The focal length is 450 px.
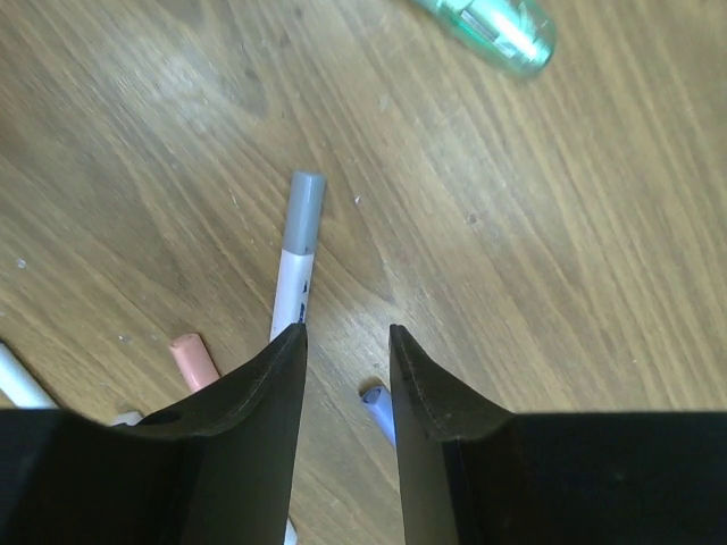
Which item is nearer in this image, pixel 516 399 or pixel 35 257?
pixel 35 257

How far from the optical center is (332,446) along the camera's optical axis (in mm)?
208

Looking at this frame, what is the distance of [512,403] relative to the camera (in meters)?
0.22

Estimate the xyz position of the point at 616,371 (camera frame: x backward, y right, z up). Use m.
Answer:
(-0.220, 0.125, -0.047)

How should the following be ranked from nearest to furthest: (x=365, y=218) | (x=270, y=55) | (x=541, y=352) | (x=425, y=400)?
1. (x=425, y=400)
2. (x=270, y=55)
3. (x=365, y=218)
4. (x=541, y=352)

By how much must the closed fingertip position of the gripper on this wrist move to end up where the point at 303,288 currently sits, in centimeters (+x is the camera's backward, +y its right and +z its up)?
(-2.8, -1.9, 1.4)

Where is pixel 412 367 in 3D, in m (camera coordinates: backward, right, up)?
(-0.103, 0.011, -0.021)

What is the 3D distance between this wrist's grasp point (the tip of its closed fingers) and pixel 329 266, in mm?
43

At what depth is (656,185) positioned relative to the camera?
194mm

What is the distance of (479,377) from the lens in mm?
209

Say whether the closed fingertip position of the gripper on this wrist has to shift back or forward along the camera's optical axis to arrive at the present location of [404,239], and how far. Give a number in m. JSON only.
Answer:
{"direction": "forward", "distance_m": 0.035}

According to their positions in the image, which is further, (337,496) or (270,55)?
(337,496)

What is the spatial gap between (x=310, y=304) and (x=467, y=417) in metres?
0.12

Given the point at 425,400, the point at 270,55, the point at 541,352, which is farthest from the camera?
the point at 541,352

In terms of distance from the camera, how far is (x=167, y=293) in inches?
6.96

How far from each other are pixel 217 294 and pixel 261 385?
3.83 inches

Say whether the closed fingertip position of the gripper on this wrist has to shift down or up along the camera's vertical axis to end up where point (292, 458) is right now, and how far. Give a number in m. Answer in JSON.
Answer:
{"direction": "down", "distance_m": 0.029}

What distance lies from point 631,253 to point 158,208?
204 millimetres

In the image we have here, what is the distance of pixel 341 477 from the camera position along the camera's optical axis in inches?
8.43

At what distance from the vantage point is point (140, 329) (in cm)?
17.9

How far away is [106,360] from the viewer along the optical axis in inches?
7.13

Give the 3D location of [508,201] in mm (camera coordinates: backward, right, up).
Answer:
(-187, 60, 32)

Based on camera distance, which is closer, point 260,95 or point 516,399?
point 260,95

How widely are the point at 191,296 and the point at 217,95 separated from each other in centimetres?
7.8

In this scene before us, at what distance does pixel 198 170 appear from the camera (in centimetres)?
16.6

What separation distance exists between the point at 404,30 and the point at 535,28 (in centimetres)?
4.7

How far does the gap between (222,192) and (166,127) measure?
1.16 inches
